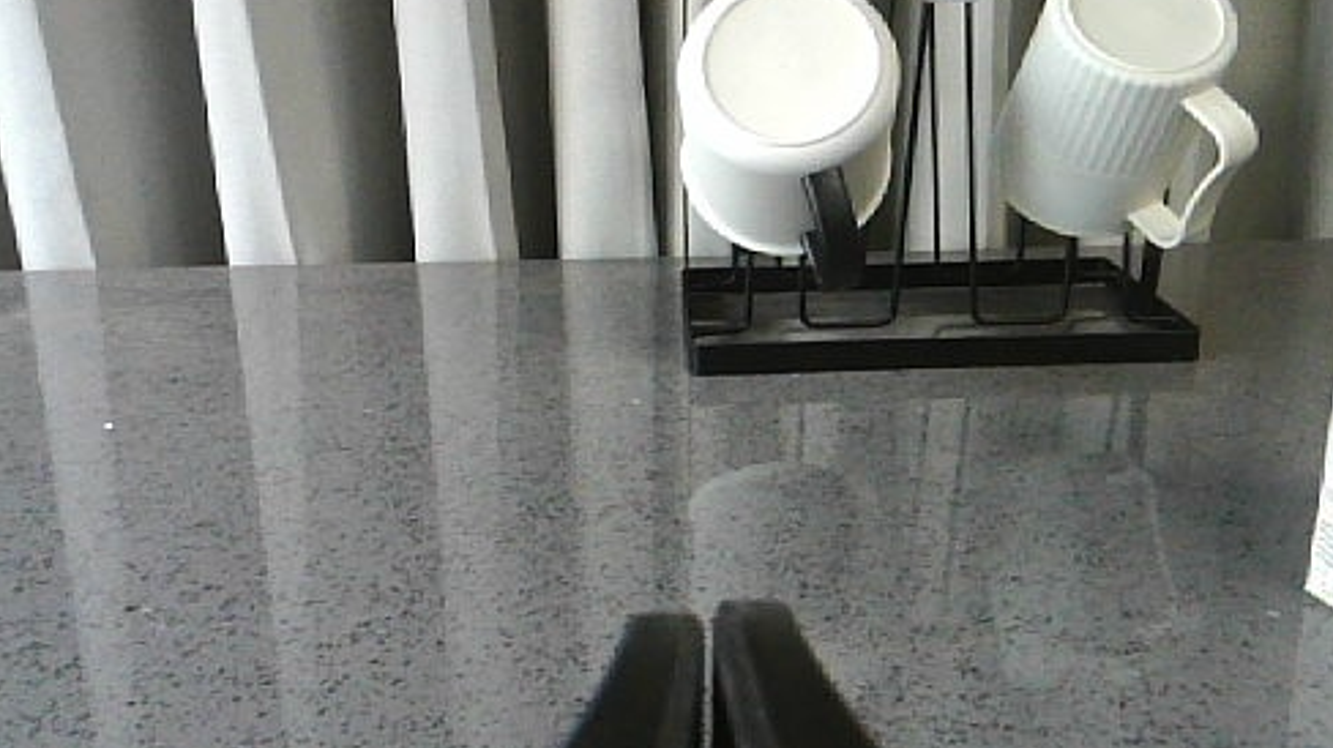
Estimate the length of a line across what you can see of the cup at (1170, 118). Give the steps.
True size ≈ 9.8 cm
Edge pixels: (1022, 59), (1253, 151)
Size in pixels = √((1253 - 1022)² + (151 - 59)²) = 249 px
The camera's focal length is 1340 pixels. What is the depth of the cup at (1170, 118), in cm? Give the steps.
Distance = focal length × true size / size in pixels = 1340 × 9.8 / 249 = 52.7 cm
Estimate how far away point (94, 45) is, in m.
0.74
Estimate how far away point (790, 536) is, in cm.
43.4
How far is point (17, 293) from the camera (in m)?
0.71
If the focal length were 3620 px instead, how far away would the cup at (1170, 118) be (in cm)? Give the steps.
Distance = focal length × true size / size in pixels = 3620 × 9.8 / 249 = 142.5 cm
